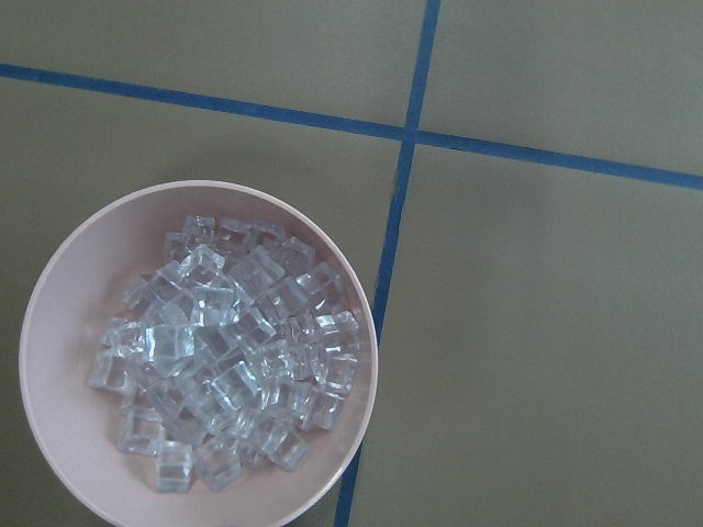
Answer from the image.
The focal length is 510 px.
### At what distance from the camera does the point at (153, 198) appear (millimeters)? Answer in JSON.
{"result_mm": 293}

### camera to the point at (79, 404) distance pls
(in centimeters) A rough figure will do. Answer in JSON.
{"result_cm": 32}

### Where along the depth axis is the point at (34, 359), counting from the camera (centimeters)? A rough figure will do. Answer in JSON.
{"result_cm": 29}

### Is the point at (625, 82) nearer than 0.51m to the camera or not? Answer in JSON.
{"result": true}

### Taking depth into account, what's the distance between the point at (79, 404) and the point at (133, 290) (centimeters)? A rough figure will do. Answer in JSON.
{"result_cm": 8}

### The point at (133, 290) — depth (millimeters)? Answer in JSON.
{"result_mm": 346}

